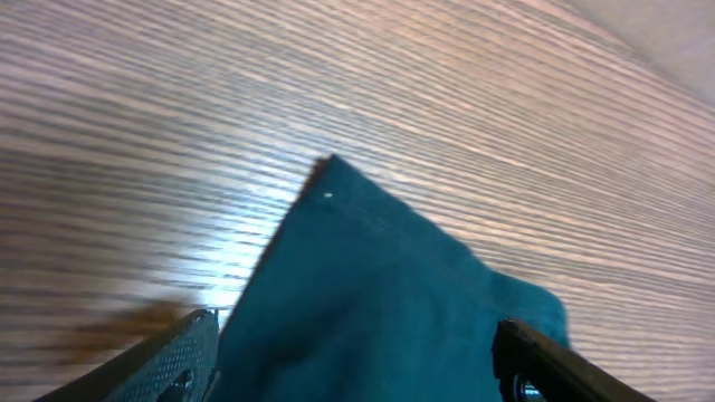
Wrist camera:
[request] Along the tool's pointing axis, how far past the tip is the dark garment at (373, 305)? Report lengths in cm.
[reply] 3.7 cm
[request] How far across, left or right, is the dark garment at (373, 305) from the jaws? Report lengths in cm.
[reply] right by 0.7 cm
